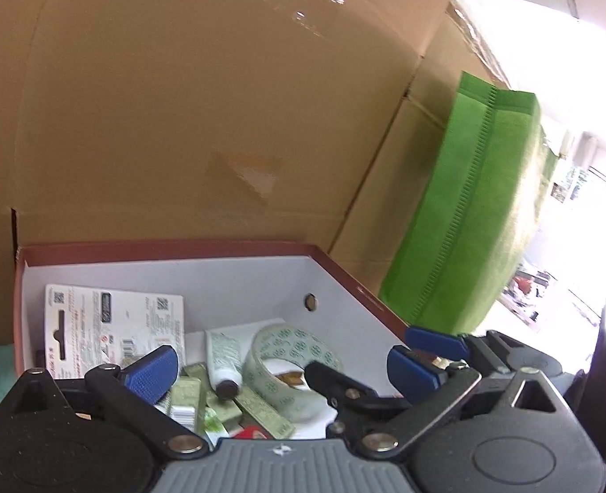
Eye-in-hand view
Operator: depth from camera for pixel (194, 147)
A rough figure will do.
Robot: 0.21 m.
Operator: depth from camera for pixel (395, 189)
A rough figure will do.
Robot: 0.39 m.
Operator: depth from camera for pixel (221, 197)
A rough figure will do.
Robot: 0.25 m.
